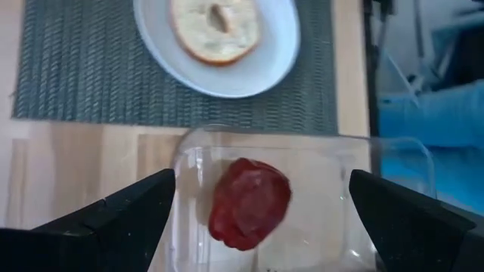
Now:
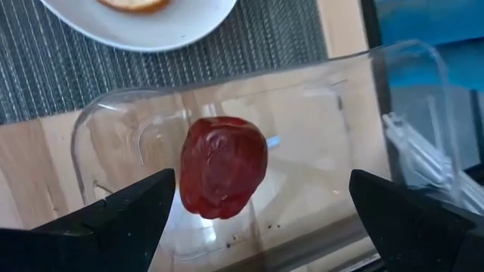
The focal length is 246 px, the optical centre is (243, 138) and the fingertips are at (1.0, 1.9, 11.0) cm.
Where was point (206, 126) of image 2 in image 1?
[250, 165]
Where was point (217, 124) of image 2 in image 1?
[257, 165]
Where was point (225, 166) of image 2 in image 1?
[262, 201]
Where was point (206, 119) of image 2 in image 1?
[247, 159]
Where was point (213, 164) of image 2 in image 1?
[251, 197]
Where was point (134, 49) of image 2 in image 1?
[200, 90]
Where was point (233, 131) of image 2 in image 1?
[271, 173]
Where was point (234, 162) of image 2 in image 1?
[268, 199]
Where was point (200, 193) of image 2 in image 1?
[234, 220]
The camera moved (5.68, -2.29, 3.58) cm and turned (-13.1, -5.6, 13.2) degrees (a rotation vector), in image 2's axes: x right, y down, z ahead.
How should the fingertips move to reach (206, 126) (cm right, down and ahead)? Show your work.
Same point in image 1: (250, 165)
Lens distortion: small
Corrected for the turn = (250, 165) rotated by (13.1, 5.6, -13.2) degrees = (274, 104)
Disparity in x = 274 − 206 = 68 px
Pixels from centre = 274 − 243 = 31 px
Depth = (focal length × move right − pixels from centre × move ahead) / disparity = (246 × 5.68 − 31 × 3.58) / 68 = (1397.28 − 110.98) / 68 = 1286.3 / 68 = 18.9 cm
Right of the camera = (x − centre x) × depth / focal length = (206 − 243) × 18.9 / 246 = -2.8 cm
Down from the camera = (y − centre y) × depth / focal length = (126 − 138) × 18.9 / 246 = -0.9 cm
From the fingertips = (right, down, depth) − fingertips = (-2.8, -0.9, 18.9) − (1.0, 1.9, 11.0) = (-3.8, -2.8, 7.9) cm
Would the fingertips close on that exact spot? no
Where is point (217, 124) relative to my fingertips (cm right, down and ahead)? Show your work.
Same point in image 1: (257, 165)
Lens distortion: small
Corrected for the turn = (257, 165) rotated by (13.1, 5.6, -13.2) degrees = (281, 102)
Disparity in x = 281 − 217 = 64 px
Pixels from centre = 281 − 243 = 38 px
Depth = (focal length × move right − pixels from centre × move ahead) / disparity = (246 × 5.68 − 38 × 3.58) / 64 = (1397.28 − 136.04) / 64 = 1261.24 / 64 = 19.7 cm
Right of the camera = (x − centre x) × depth / focal length = (217 − 243) × 19.7 / 246 = -2.1 cm
Down from the camera = (y − centre y) × depth / focal length = (124 − 138) × 19.7 / 246 = -1.1 cm
From the fingertips = (right, down, depth) − fingertips = (-2.1, -1.1, 19.7) − (1.0, 1.9, 11.0) = (-3.1, -3.0, 8.7) cm
Would the fingertips close on that exact spot? no
